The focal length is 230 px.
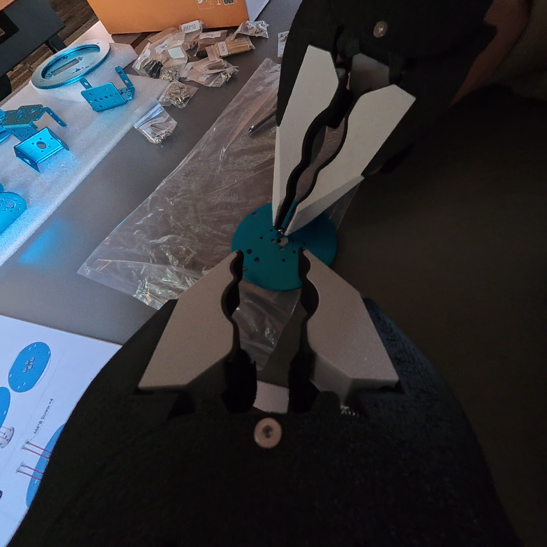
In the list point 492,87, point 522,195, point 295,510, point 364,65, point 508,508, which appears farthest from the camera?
point 492,87

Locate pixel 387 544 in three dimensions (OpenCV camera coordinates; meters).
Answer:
(0.018, 0.043, 0.037)

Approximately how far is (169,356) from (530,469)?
171mm

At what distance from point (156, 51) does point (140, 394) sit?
1.443ft

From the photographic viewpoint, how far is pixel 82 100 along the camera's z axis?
314 millimetres

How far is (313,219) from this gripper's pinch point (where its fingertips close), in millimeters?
37

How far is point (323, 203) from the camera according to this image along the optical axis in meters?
0.149

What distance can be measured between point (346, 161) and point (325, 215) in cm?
4.9

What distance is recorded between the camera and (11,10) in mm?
726

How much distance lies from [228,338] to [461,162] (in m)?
0.218

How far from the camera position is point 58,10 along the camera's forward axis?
259.4 centimetres

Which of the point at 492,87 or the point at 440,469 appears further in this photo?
the point at 492,87

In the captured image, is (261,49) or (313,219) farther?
(261,49)

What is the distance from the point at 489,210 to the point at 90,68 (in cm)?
48.1

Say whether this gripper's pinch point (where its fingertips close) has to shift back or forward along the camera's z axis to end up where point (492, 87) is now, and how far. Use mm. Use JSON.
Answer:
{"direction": "forward", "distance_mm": 51}

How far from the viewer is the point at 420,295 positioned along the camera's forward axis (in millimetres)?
147

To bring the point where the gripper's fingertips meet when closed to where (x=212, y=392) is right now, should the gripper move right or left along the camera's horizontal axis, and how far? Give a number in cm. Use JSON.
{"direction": "left", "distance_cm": 1.8}

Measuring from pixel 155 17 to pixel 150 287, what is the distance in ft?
1.451

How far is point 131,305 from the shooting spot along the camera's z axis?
18.3 centimetres

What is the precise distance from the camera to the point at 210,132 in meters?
0.245

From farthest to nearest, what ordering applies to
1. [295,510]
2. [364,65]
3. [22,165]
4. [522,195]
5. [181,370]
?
[22,165]
[522,195]
[364,65]
[181,370]
[295,510]

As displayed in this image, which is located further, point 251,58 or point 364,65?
point 251,58

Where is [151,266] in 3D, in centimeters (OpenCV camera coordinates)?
(-10.2, -0.6, 19.1)

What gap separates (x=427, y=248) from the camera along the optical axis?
0.516 feet

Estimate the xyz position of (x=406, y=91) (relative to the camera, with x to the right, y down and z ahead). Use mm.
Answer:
(66, -90, 114)

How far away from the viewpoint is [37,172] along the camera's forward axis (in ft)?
0.875

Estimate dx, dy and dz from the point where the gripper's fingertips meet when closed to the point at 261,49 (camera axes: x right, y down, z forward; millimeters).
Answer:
(-15, -270, 140)
